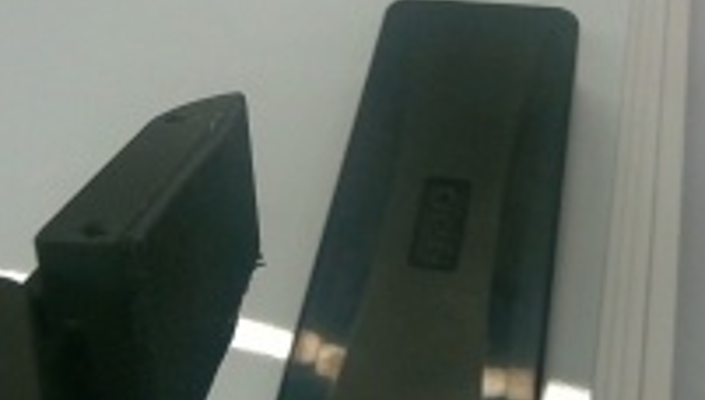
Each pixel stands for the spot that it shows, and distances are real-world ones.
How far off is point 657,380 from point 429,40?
0.335 ft

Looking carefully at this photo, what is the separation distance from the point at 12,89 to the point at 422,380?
0.166m

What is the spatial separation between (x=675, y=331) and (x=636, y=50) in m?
0.083

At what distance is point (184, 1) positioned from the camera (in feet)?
0.842

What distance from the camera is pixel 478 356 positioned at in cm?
16.1

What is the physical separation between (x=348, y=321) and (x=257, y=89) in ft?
0.304

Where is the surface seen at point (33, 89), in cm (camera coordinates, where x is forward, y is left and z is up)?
(24.9, 9.8, 3.5)

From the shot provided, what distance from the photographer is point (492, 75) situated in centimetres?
19.1

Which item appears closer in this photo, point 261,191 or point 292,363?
point 292,363

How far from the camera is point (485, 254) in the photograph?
6.71 inches

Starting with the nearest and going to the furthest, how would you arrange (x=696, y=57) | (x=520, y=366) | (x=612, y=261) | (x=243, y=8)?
(x=520, y=366) → (x=612, y=261) → (x=696, y=57) → (x=243, y=8)

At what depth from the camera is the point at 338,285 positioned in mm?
173

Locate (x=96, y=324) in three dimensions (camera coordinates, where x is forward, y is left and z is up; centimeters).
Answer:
(7.6, 2.4, -1.2)

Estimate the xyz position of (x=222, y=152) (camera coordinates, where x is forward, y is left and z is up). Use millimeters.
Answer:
(93, 15, 6)

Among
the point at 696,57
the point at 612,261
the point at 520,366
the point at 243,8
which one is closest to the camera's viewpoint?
the point at 520,366

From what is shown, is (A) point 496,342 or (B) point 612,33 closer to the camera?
(A) point 496,342

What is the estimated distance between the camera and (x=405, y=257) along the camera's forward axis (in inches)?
6.82

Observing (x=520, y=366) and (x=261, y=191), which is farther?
(x=261, y=191)

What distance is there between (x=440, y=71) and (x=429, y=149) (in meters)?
0.024

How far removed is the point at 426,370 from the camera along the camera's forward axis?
0.161 metres

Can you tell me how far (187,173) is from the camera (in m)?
0.085

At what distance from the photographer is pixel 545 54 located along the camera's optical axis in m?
0.192

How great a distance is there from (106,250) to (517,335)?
0.108 m
